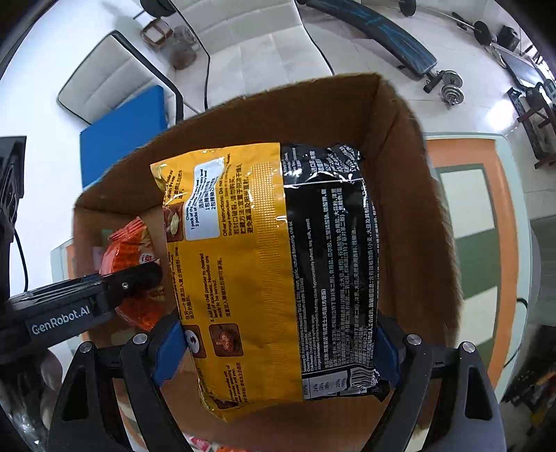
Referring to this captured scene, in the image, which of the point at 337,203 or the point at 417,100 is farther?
the point at 417,100

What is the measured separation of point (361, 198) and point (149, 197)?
0.257 meters

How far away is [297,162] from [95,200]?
0.268m

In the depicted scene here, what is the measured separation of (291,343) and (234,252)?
0.142ft

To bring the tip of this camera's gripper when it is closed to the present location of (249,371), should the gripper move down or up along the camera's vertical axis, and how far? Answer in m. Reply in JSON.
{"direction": "down", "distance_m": 0.024}

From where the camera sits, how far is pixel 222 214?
78 millimetres

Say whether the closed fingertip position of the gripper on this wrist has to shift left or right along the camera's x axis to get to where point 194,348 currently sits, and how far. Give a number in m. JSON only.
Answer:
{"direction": "left", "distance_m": 0.038}

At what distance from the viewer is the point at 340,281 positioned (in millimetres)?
77

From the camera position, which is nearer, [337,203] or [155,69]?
[337,203]

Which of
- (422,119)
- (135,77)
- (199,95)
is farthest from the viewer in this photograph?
(199,95)

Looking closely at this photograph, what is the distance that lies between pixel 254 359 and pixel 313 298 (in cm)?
3.7

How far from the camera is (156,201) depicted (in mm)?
255

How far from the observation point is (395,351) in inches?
2.40

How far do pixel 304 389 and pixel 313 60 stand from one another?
29.03 inches

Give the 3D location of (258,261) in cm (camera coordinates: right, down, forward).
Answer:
(-0.7, 1.0, 7.8)

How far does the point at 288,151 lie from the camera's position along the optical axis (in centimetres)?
8.3

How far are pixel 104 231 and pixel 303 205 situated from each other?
29.9 cm

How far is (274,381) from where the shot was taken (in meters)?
0.080

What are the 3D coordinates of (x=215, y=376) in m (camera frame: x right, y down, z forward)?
(-0.029, 0.066, 0.080)

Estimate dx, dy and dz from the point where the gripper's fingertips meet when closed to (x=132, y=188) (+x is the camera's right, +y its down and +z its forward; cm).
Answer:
(-17.0, -9.0, 7.3)

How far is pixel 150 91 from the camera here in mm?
559

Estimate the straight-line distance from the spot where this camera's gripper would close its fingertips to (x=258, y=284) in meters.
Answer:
0.055

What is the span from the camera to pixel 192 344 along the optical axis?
0.261 feet

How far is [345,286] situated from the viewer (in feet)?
0.253

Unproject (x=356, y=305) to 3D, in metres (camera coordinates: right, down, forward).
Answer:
(0.031, 0.028, 0.077)

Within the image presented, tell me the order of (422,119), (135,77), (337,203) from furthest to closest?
(422,119), (135,77), (337,203)
